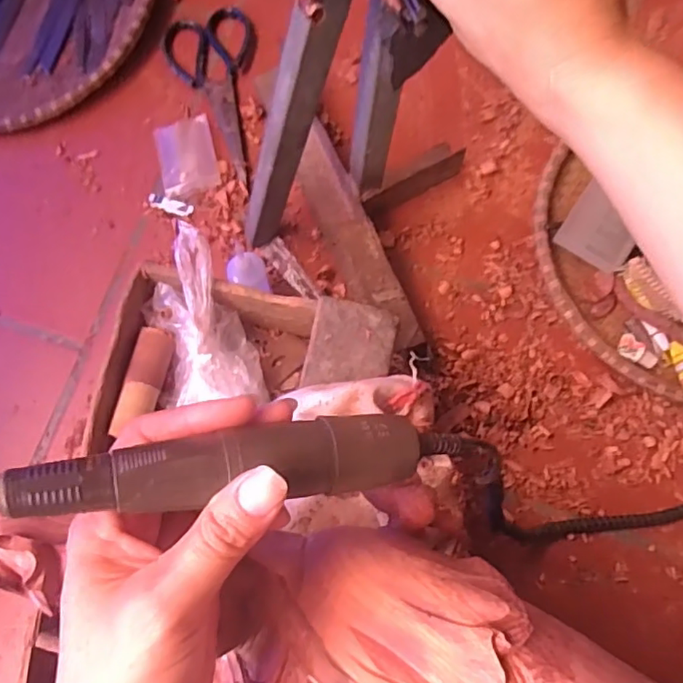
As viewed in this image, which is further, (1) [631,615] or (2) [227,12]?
(2) [227,12]

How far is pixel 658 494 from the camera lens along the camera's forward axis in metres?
0.507

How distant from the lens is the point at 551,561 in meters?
0.488

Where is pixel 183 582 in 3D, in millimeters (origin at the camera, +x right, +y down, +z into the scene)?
(-50, 76, 166)

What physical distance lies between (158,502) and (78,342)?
1.449 feet

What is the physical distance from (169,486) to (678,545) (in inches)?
19.02

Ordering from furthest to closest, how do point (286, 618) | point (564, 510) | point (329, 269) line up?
1. point (329, 269)
2. point (564, 510)
3. point (286, 618)

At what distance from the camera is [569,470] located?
0.517m

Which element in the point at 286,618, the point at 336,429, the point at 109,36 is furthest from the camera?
the point at 109,36

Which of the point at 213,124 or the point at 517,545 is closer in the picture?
the point at 517,545

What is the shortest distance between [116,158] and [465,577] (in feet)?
1.902

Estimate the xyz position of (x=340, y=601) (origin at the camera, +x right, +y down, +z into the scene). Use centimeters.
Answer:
(0.0, 10.8, 22.1)

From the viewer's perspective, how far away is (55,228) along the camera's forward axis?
0.607 metres

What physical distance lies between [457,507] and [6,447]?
0.430 metres

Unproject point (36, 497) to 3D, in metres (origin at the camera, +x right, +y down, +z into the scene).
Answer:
(-0.096, 0.049, 0.168)

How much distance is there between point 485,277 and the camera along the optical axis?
0.588 metres

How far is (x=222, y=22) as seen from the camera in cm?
68.7

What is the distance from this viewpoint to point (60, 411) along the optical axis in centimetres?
54.4

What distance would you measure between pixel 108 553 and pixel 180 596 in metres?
0.035

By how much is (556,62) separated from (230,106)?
47.2cm

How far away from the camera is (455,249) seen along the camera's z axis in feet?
1.965

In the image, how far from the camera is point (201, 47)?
26.62 inches

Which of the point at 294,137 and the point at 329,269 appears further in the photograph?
the point at 329,269
